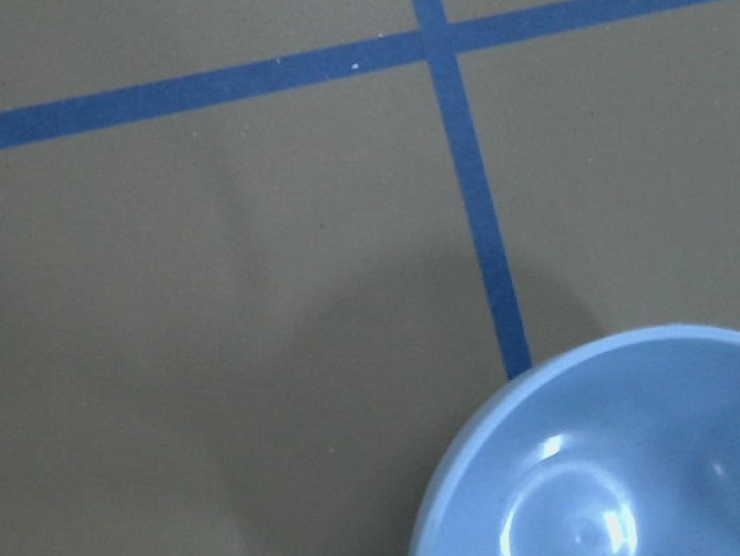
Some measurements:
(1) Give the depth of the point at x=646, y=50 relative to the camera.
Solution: It's about 0.216 metres away.
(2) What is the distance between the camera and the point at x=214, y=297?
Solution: That's 0.182 metres.
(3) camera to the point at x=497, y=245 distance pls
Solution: Its depth is about 0.204 metres.
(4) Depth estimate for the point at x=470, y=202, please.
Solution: Roughly 0.201 metres from the viewpoint.
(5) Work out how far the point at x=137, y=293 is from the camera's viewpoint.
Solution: Around 0.177 metres.
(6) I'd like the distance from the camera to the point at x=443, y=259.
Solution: Its depth is about 0.199 metres.
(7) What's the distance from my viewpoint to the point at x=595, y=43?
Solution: About 0.211 metres.
